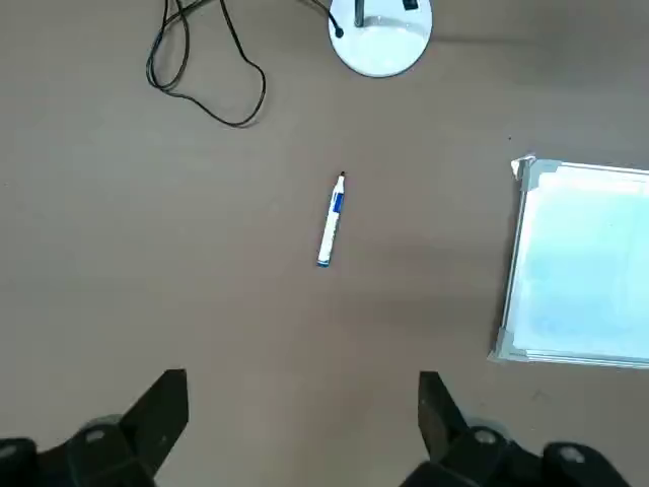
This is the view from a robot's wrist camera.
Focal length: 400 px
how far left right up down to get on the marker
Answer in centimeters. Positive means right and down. [1.0, -4.0]
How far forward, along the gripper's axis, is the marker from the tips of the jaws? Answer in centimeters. 40.5
